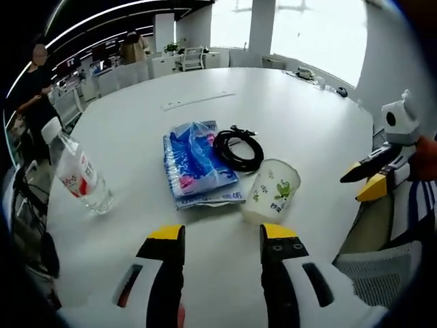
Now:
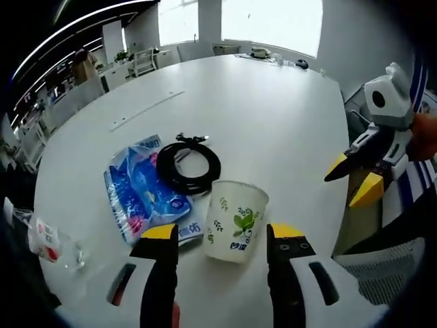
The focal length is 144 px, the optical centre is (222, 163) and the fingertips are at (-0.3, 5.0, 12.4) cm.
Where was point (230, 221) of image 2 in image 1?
[273, 186]
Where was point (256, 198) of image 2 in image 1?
[293, 178]
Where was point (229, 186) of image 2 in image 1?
[276, 163]
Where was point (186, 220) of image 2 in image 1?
[230, 189]
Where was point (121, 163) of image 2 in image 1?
[182, 133]
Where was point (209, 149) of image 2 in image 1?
[256, 143]
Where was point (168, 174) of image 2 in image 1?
[223, 152]
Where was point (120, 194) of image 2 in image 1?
[176, 156]
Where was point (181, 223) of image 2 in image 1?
[227, 190]
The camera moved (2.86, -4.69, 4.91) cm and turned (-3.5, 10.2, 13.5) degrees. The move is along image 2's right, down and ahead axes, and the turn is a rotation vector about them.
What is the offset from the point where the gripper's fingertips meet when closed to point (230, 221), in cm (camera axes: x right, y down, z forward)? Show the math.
In image 1: (273, 186)
Lens distortion: small
With the camera's turn undone = (273, 186) rotated by (3.5, -10.2, -13.5) degrees = (248, 167)
Parallax in y = 167 - 221 = -54 px
Pixels from centre = 167 - 163 = 4 px
Depth = (focal length · move down - pixels from centre · move ahead) / parallax = (144 · (-4.69) - 4 · 4.91) / (-54) = (-675.36 - 19.64) / (-54) = -695 / (-54) = 12.9 cm
Right of the camera ≈ 0.7 cm
Down from the camera ≈ 5.5 cm
Offset = (right, down, depth) - fingertips = (0.7, 5.5, 12.9) - (-0.3, 5.0, 12.4) = (1.0, 0.5, 0.5) cm
Is that point where the fingertips would close? yes
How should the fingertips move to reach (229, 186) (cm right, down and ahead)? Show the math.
In image 1: (276, 163)
Lens distortion: small
With the camera's turn undone = (276, 163) rotated by (3.5, -10.2, -13.5) degrees = (246, 145)
Parallax in y = 145 - 186 = -41 px
Pixels from centre = 145 - 163 = -18 px
Depth = (focal length · move down - pixels from centre · move ahead) / parallax = (144 · (-4.69) - (-18) · 4.91) / (-41) = (-675.36 - (-88.38)) / (-41) = -586.98 / (-41) = 14.3 cm
Right of the camera = (x - centre x) · depth / focal length = (229 - 222) · 14.3 / 144 = 0.7 cm
Down from the camera = (y - centre y) · depth / focal length = (186 - 163) · 14.3 / 144 = 2.3 cm
Offset = (right, down, depth) - fingertips = (0.7, 2.3, 14.3) - (-0.3, 5.0, 12.4) = (1.0, -2.7, 1.9) cm
Is that point where the fingertips would close? no
